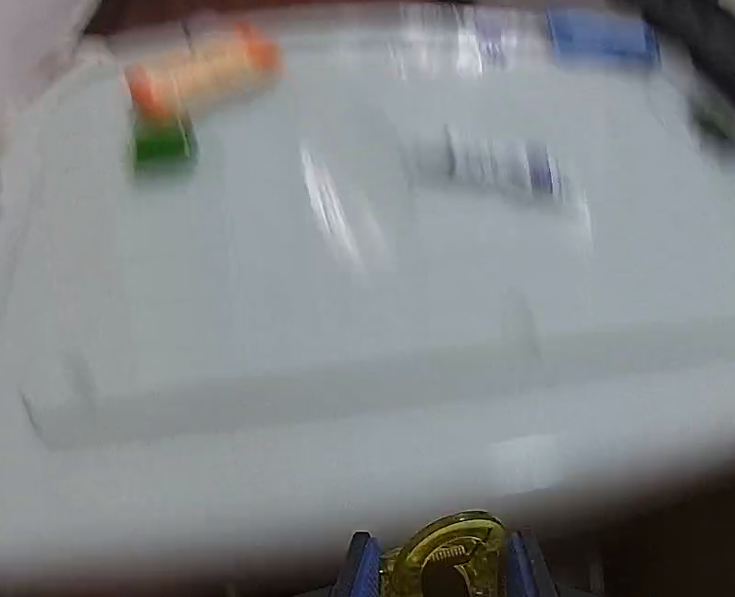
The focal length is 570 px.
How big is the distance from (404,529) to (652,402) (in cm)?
14.9

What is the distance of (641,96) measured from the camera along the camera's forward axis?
1.582ft

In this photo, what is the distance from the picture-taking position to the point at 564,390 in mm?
270

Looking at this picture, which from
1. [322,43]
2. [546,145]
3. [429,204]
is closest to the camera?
[429,204]

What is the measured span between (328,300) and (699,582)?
1.302 feet

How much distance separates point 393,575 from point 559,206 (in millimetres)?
300

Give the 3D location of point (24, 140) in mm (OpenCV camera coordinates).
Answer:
(-274, -138, 384)

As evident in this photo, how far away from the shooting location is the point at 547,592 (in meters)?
0.083

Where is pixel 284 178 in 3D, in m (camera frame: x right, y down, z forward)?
(-0.054, -0.078, 0.360)

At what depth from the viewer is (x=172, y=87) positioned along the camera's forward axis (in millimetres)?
398

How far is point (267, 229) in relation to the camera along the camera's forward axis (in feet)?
1.081

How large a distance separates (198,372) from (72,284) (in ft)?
0.349

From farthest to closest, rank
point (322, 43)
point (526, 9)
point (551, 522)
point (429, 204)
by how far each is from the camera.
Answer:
point (526, 9), point (322, 43), point (429, 204), point (551, 522)

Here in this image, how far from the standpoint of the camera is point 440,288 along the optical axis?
1.009 feet

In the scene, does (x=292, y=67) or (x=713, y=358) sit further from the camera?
(x=292, y=67)

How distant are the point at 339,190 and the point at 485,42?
0.268m

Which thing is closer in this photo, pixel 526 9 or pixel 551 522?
pixel 551 522

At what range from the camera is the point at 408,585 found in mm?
117

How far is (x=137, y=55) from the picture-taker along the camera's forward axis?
0.468 m

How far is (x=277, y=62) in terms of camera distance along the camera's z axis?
42.2cm

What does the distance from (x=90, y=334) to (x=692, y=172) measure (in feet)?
1.480

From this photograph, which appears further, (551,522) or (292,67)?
(292,67)

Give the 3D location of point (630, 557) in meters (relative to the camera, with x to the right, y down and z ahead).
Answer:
(0.268, 0.259, 0.492)
